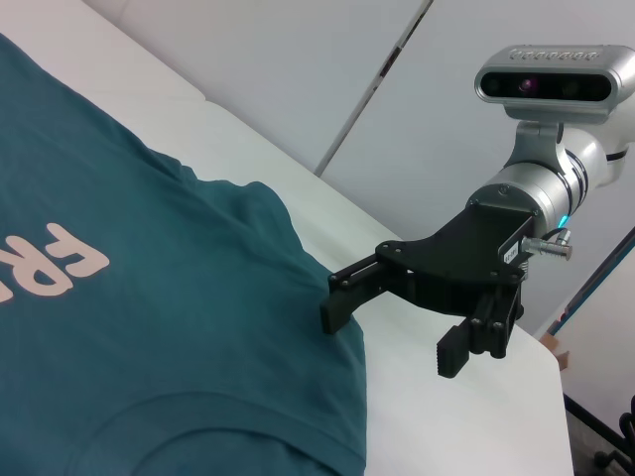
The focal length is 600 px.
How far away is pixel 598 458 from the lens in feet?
6.000

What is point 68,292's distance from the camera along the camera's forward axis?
0.348 meters

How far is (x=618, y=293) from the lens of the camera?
1.645 m

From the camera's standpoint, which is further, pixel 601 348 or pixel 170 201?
pixel 601 348

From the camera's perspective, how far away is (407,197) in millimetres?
834

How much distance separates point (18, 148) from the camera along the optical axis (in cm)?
44.6

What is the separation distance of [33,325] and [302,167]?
22.48 inches

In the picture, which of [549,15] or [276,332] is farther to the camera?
[549,15]

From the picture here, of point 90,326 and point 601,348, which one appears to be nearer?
point 90,326

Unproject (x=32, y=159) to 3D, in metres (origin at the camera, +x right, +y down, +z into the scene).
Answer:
(-0.203, -0.060, 0.444)

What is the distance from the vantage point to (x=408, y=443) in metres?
0.413

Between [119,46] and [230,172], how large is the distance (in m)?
0.302

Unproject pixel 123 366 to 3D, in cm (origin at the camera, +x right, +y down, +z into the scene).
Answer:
(-9.8, 6.6, 32.0)

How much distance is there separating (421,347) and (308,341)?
158 mm

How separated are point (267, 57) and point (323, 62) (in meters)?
0.083

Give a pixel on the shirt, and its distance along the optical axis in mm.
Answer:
(149, 297), 383 mm

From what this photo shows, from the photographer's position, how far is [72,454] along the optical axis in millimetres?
260

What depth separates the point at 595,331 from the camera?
5.535ft
